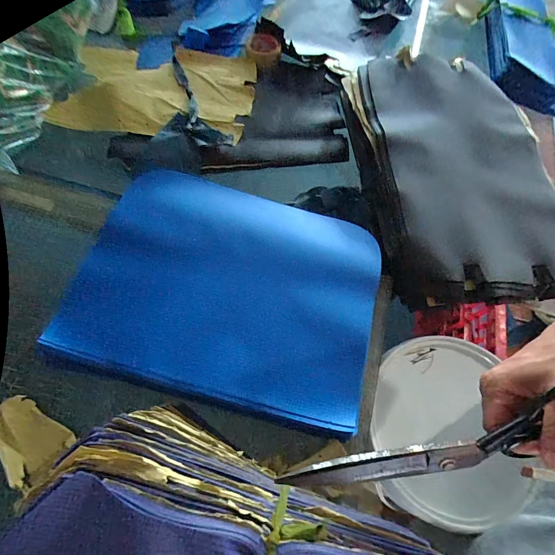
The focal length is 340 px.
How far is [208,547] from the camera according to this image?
0.29m

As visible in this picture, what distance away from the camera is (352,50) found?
3.200 ft

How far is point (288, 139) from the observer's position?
0.79 meters

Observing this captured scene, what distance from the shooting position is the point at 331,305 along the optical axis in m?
0.58

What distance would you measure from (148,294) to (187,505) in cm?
34.5

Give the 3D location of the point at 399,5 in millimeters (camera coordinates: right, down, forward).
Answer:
(366, -818, 1022)

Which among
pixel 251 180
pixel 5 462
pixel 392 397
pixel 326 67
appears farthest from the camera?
pixel 326 67

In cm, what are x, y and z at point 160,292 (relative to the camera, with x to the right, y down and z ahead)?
(-20.1, 2.6, 58.3)

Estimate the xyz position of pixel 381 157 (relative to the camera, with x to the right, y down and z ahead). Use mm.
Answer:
(208, -239, 677)

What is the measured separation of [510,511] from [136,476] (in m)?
0.55

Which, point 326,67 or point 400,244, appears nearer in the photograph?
point 400,244

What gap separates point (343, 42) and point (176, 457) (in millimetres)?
1121

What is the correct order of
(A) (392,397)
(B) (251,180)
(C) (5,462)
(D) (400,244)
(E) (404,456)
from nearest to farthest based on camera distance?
1. (E) (404,456)
2. (C) (5,462)
3. (A) (392,397)
4. (D) (400,244)
5. (B) (251,180)

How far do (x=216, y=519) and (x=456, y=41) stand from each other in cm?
134.8

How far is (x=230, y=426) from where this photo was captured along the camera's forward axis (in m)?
0.49

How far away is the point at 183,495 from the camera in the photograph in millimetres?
331

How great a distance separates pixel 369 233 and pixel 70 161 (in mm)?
658

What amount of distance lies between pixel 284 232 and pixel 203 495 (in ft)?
1.42

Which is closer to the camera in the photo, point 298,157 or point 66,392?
point 66,392

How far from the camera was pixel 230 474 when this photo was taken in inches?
15.75

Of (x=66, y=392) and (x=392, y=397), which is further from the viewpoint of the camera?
(x=392, y=397)

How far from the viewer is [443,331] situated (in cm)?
106.8

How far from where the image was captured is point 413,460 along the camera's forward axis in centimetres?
29.9
